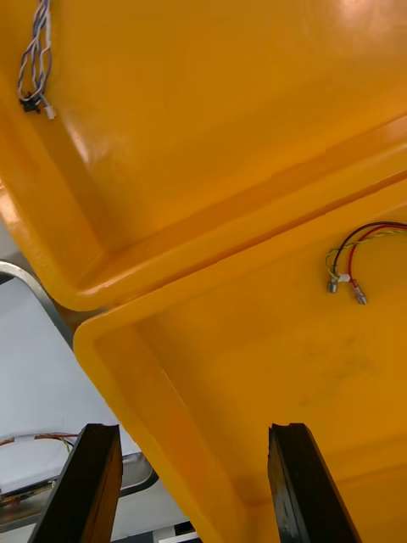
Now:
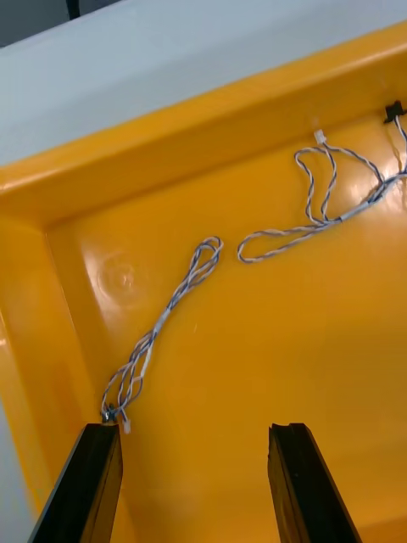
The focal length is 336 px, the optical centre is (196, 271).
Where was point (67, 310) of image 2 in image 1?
out of view
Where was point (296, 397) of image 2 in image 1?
[208, 41]
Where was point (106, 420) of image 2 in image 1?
[28, 108]
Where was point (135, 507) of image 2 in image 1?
[79, 193]
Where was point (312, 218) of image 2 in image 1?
out of view
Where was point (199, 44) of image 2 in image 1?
out of view
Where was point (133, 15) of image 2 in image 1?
out of view
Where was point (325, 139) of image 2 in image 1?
out of view
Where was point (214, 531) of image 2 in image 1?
[154, 198]
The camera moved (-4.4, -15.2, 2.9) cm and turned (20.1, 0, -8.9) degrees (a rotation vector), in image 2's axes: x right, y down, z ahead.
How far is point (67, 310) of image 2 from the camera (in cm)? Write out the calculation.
In image 1: out of view, so can't triangulate
Estimated depth ≈ 24.5 cm
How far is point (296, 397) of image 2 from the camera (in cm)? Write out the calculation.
In image 1: (208, 41)
Lens distortion: small
Corrected for the turn = (208, 41) rotated by (-20.1, 0, 8.9) degrees = (228, 189)
Shift in y = 189 - 397 = -208 px
Pixels from centre = 189 - 271 = -82 px
Depth = (focal length · move down - pixels from centre · move ahead) / shift = (336 · (-15.2) - (-82) · 2.9) / (-208) = (-5107.2 - (-237.8)) / (-208) = -4869.4 / (-208) = 23.4 cm
